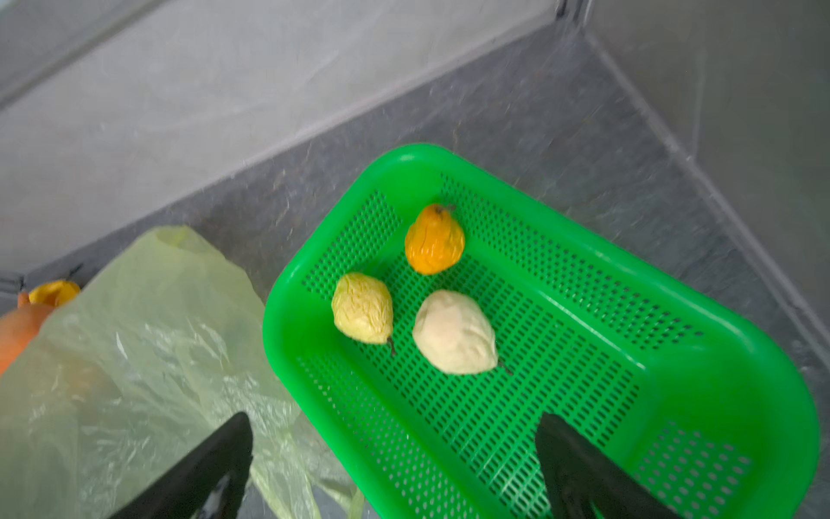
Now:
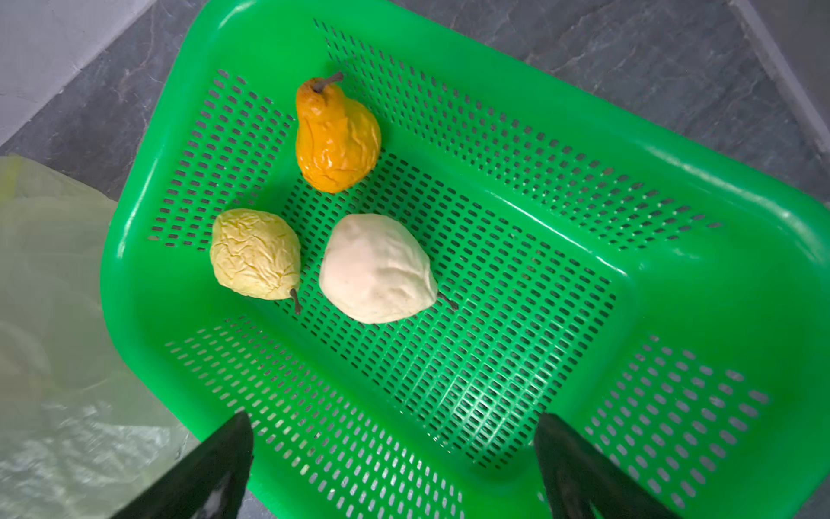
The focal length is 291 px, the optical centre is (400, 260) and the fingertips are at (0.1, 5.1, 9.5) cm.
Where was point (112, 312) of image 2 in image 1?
[267, 328]
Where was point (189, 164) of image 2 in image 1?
[339, 240]
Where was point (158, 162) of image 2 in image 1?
[325, 236]
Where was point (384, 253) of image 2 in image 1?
[468, 319]
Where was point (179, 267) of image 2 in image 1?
[309, 306]
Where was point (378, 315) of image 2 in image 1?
[456, 365]
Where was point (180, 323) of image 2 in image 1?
[302, 347]
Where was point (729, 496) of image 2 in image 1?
out of view
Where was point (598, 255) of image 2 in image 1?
[624, 352]
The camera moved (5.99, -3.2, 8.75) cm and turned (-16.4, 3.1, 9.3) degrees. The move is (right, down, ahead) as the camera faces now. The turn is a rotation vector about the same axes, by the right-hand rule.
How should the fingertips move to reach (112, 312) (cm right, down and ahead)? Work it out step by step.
Match in image 1: (267, 328)
Lens distortion: small
With the camera's turn undone = (267, 328) rotated by (16.4, -3.1, -9.3) degrees = (259, 266)
Shift in x = 259 - 112 = 147 px
Pixels from centre = 259 - 400 = -141 px
Depth = (focal length * move right - pixels from centre * move ahead) / shift = (291 * 5.99 - (-141) * 8.75) / 147 = (1743.09 - (-1233.75)) / 147 = 2976.84 / 147 = 20.3 cm
Right of the camera: about -20.1 cm
Down from the camera: about 3.4 cm
Offset = (right, down, depth) - fingertips = (-20.1, 3.4, 20.3) - (0.1, 5.1, 9.5) = (-20.2, -1.7, 10.8) cm
If I closed now, would that point be between the fingertips? no
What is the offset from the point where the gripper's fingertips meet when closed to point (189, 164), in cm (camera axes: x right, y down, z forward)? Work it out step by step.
Match in image 1: (339, 240)
Lens distortion: small
With the camera's turn undone = (339, 240) rotated by (16.4, -3.1, -9.3) degrees = (308, 164)
Shift in x = 308 - 189 = 119 px
Pixels from centre = 308 - 400 = -92 px
Depth = (focal length * move right - pixels from centre * move ahead) / shift = (291 * 5.99 - (-92) * 8.75) / 119 = (1743.09 - (-805)) / 119 = 2548.09 / 119 = 21.4 cm
Right of the camera: about -15.5 cm
Down from the camera: about -6.5 cm
Offset = (right, down, depth) - fingertips = (-15.5, -6.5, 21.4) - (0.1, 5.1, 9.5) = (-15.6, -11.6, 11.9) cm
If I closed now, would that point be between the fingertips? no
